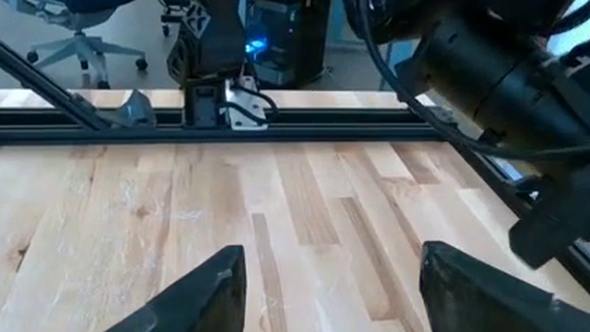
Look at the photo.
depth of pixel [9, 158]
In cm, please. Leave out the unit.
55.5
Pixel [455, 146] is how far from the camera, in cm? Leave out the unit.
67.7
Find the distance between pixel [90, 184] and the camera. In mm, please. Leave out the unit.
524
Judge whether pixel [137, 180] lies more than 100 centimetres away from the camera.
Nope
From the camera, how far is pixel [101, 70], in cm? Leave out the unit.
255.8
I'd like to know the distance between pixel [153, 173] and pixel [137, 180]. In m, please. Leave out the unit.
0.022
